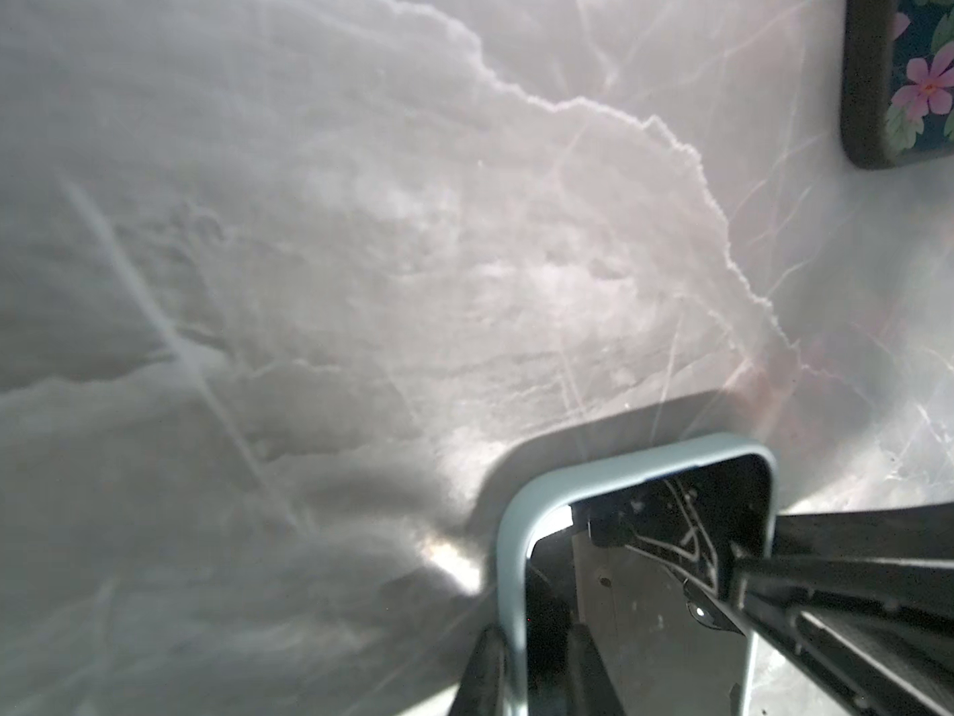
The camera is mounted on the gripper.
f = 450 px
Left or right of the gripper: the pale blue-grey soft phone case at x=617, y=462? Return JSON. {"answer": "right"}
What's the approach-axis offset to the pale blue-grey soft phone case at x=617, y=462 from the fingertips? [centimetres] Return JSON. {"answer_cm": 2.2}
